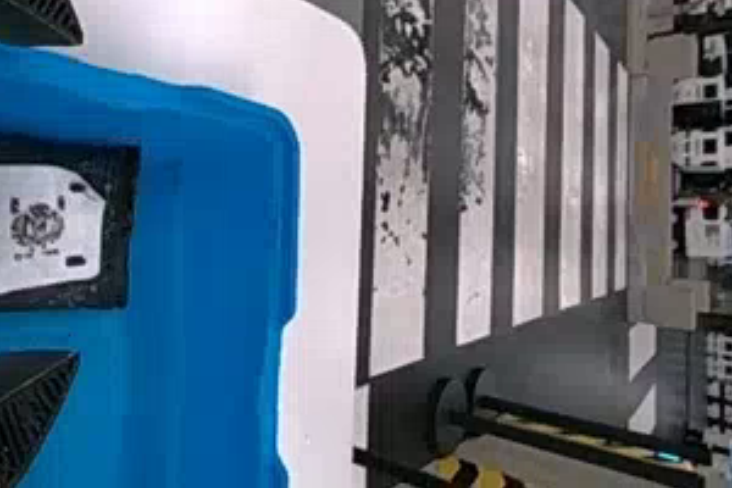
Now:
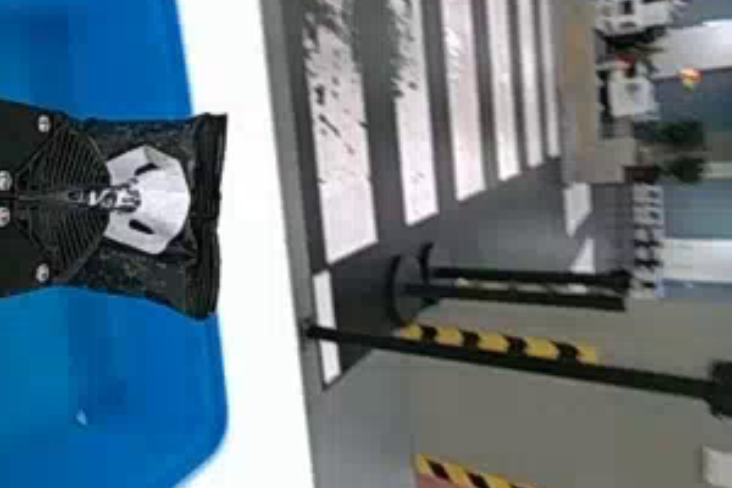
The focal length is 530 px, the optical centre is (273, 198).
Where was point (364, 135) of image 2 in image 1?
[424, 247]
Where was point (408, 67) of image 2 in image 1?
[476, 182]
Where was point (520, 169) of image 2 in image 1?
[583, 300]
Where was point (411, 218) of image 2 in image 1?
[461, 338]
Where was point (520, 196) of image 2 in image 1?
[580, 328]
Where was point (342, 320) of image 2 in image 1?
[374, 441]
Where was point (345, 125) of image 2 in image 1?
[406, 235]
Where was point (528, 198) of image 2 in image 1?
[588, 332]
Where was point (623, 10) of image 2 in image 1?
[704, 149]
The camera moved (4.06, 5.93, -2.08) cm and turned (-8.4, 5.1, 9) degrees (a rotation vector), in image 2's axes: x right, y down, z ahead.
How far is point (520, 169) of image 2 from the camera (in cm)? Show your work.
Same point in image 1: (583, 300)
Lens distortion: small
With the camera's turn undone = (583, 300) rotated by (8.4, -5.1, -9) degrees = (525, 175)
Disparity in y = 175 - 169 = 6 px, too small to triangulate
Estimated depth ≈ 440.6 cm
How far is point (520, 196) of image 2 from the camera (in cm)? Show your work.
Same point in image 1: (580, 328)
Lens distortion: small
With the camera's turn undone = (580, 328) rotated by (8.4, -5.1, -9) degrees = (525, 202)
Disparity in y = 202 - 196 = 6 px, too small to triangulate
Estimated depth ≈ 437.9 cm
